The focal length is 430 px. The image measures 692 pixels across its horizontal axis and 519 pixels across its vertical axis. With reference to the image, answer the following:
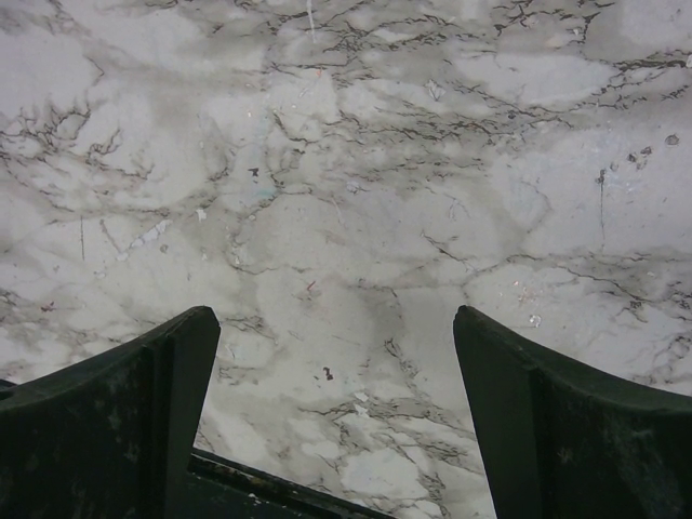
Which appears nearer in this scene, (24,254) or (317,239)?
(317,239)

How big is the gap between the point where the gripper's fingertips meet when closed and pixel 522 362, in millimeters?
72

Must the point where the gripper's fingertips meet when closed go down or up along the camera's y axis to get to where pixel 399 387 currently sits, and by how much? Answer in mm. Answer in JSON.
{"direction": "down", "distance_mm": 60}

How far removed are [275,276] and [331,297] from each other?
0.128ft

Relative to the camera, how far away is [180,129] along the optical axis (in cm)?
26.4

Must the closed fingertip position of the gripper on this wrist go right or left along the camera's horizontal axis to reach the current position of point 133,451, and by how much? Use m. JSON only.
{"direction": "left", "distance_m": 0.042}

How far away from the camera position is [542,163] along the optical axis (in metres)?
0.225

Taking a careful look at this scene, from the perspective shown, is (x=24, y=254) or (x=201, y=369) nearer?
(x=201, y=369)

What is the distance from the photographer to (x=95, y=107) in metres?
0.273

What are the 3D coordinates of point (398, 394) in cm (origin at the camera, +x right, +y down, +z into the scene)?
(3.2, 8.5, 27.2)

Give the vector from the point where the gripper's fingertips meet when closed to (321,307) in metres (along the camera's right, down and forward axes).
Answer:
(-0.012, 0.009, 0.121)

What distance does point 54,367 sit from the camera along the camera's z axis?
12.96 inches

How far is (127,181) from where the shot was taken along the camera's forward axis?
0.280 metres

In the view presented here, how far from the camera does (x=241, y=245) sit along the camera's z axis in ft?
0.894

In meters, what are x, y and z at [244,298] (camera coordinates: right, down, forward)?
(-0.069, 0.024, 0.280)

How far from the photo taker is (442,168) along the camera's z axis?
236 mm

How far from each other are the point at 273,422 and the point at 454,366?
0.437 feet

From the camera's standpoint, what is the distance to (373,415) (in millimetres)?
279

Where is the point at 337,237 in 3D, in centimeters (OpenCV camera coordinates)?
(-0.7, -1.5, 25.8)

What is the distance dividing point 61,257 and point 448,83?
0.289m

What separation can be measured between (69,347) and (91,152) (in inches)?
5.92

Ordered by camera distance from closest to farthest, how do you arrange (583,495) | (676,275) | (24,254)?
(583,495)
(676,275)
(24,254)

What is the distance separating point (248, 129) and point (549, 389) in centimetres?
22.7

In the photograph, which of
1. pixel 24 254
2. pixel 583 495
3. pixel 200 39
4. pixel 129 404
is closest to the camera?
pixel 583 495

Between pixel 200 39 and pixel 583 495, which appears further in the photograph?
pixel 200 39

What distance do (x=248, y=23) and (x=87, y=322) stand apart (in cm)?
23.9

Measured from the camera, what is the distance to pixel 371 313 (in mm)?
264
